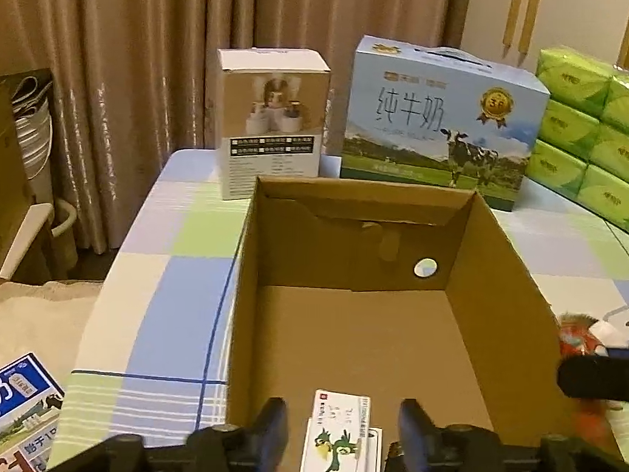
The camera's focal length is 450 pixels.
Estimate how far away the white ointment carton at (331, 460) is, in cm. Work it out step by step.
True size: about 4.2 cm
Endpoints: (301, 459), (367, 463)
Size in the image = sqrt((367 - 301)^2 + (463 - 459)^2) = 66 px
Distance from the camera = focal length * true size / size in the image = 450 * 4.2 / 66 = 28.6 cm
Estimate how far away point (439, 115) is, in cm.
57.7
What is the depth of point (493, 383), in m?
0.38
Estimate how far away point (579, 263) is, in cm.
58.3
